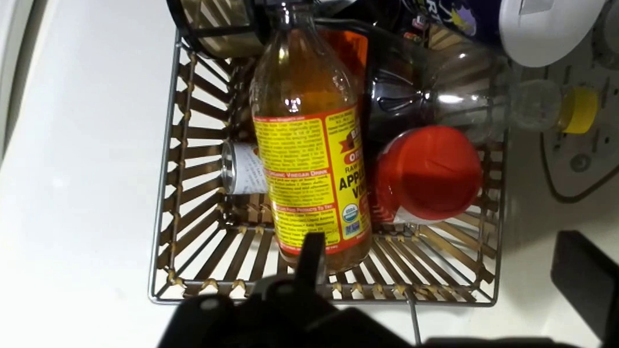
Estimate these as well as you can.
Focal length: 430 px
the vinegar bottle @ x=308, y=176–the red-lidded jar @ x=433, y=173 distance	8 centimetres
gripper opening for the red-lidded jar @ x=433, y=173	8 centimetres
